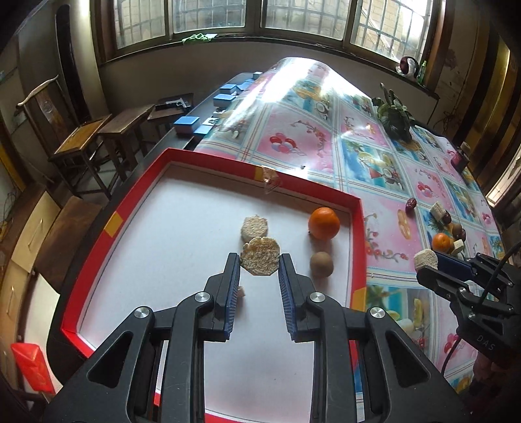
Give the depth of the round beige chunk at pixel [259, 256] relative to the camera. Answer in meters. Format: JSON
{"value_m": 0.117}
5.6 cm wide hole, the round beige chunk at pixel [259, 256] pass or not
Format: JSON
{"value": true}
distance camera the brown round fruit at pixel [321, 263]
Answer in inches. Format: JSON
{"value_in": 7.0}
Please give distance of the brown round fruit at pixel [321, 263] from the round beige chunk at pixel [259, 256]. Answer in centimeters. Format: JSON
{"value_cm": 8.7}
